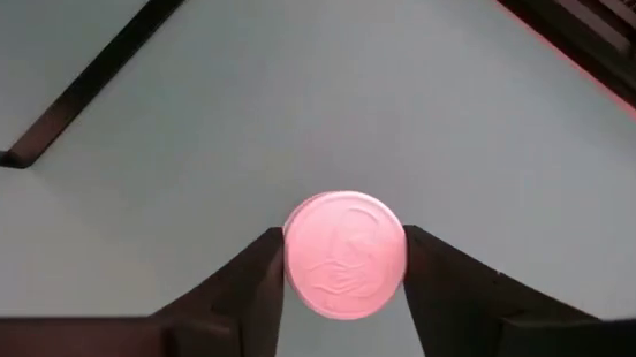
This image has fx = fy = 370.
**How distant is the spot at pixel (165, 196) from the small white-capped medicine bottle at (345, 253)? Reply in plain English.**
My estimate is 100mm.

**Measure the spot at pixel (217, 119) to the spot at pixel (342, 259), straight line. Reply in plain English.**
Around 100mm, point to point.

**Which object, the spot at pixel (270, 234) or the spot at pixel (516, 180), has more distance to the camera? Reply in plain English.**
It would be the spot at pixel (516, 180).

**please estimate depth for the small white-capped medicine bottle at (345, 253)
Reply in plain English.**
98mm or so.

**Distance of the spot at pixel (615, 77) from the lens? Reply in plain English.**
It's 181mm away.

**Quick check: how far is the spot at pixel (516, 180) from the spot at pixel (187, 112)? Reply in plain English.**
They're about 157mm apart.

**How far is the spot at pixel (217, 119) from where the picture was taken? Reply in plain English.**
I'd estimate 168mm.

